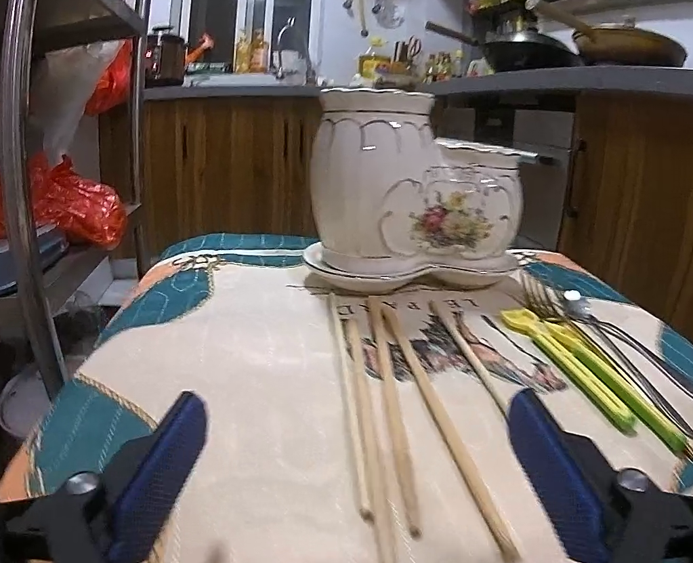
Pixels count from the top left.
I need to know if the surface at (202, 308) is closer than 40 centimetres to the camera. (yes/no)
yes

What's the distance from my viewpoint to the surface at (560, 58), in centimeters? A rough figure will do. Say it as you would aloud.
one hundred five centimetres

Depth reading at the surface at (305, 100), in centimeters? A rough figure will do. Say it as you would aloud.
one hundred fifty-five centimetres

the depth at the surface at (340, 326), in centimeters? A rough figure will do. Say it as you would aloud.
twenty-seven centimetres

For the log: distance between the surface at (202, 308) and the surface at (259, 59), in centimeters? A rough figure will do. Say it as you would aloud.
two hundred nine centimetres

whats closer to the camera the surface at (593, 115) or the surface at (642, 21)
the surface at (593, 115)

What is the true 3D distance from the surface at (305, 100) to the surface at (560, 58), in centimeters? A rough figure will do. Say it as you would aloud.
ninety-seven centimetres

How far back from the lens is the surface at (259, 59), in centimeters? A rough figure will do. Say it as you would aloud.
one hundred ninety-six centimetres

